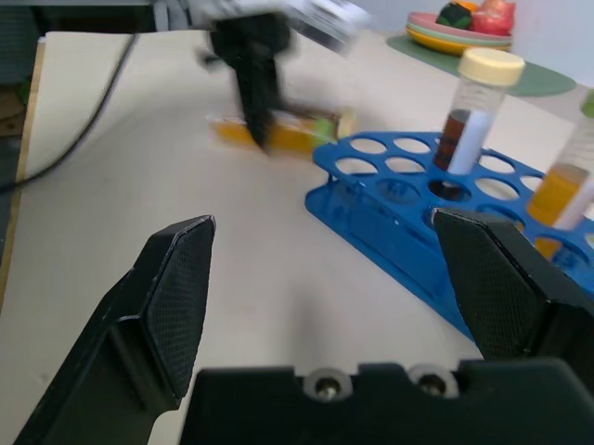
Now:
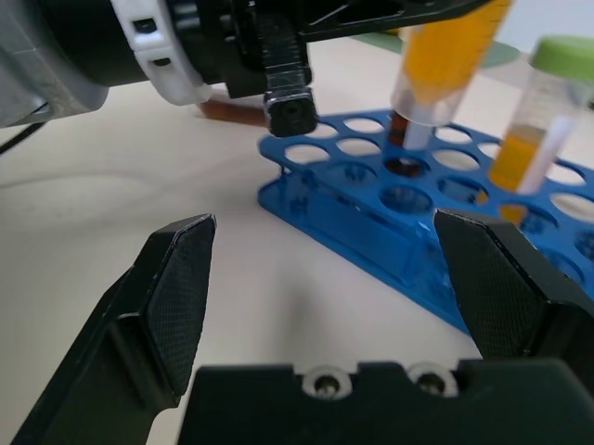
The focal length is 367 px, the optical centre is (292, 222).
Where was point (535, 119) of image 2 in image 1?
[579, 160]
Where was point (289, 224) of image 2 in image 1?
[331, 230]
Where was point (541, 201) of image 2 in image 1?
[576, 238]
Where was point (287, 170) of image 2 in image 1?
[334, 178]
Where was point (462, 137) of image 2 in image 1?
[506, 168]
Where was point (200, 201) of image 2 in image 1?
[253, 199]
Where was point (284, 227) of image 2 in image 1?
[327, 232]
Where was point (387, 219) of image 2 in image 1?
[425, 236]
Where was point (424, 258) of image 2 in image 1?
hidden
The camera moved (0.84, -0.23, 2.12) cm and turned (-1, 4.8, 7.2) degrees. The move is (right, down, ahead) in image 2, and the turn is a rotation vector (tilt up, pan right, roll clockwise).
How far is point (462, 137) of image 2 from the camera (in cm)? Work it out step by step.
In image 1: (506, 168)
Lens distortion: small
Corrected for the turn = (506, 168) rotated by (1, -4.8, -7.2) degrees = (459, 140)
Disparity in x = 459 - 462 = -3 px, too small to triangulate
Depth by eye ~ 30.9 cm
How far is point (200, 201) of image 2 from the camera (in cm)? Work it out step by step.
In image 1: (253, 199)
Lens distortion: small
Corrected for the turn = (253, 199) rotated by (1, -4.8, -7.2) degrees = (219, 199)
Disparity in x = 219 - 200 = 19 px
Pixels from centre = 219 - 292 = -73 px
Depth = (focal length * move right - pixels from centre * move ahead) / disparity = (367 * 0.84 - (-73) * 2.12) / 19 = (308.28 - (-154.76)) / 19 = 463.04 / 19 = 24.4 cm
